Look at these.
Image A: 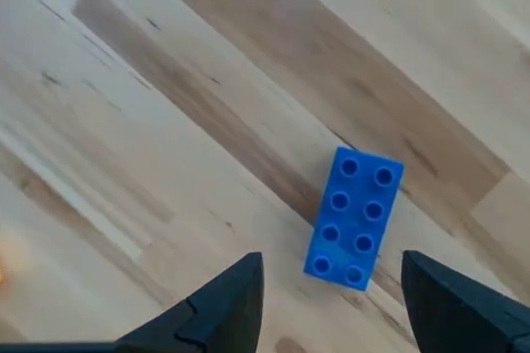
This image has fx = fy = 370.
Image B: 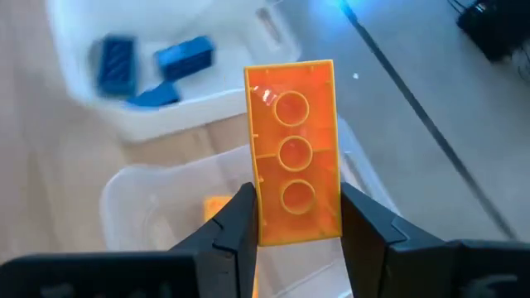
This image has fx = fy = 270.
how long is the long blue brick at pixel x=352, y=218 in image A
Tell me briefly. I'd say 2.5 inches.
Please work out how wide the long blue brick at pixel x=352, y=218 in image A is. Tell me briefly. It measures about 1.2 inches.
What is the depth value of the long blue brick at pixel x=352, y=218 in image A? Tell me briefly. The depth is 6.7 inches.
